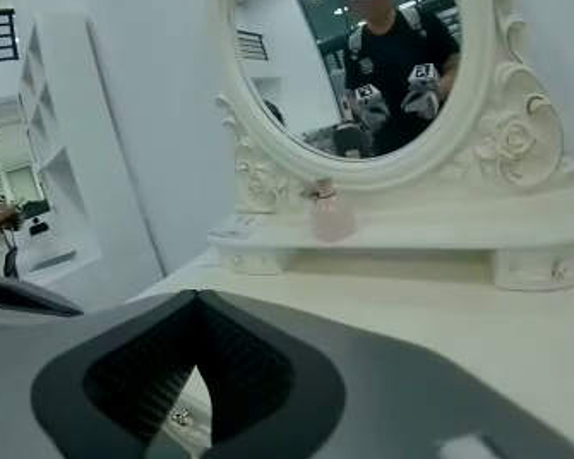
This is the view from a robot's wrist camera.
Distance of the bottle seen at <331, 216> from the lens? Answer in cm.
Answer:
45.8 centimetres
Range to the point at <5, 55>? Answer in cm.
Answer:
140.2 centimetres
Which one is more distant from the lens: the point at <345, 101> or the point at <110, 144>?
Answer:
The point at <110, 144>
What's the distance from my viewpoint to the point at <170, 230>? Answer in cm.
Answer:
100.4 centimetres
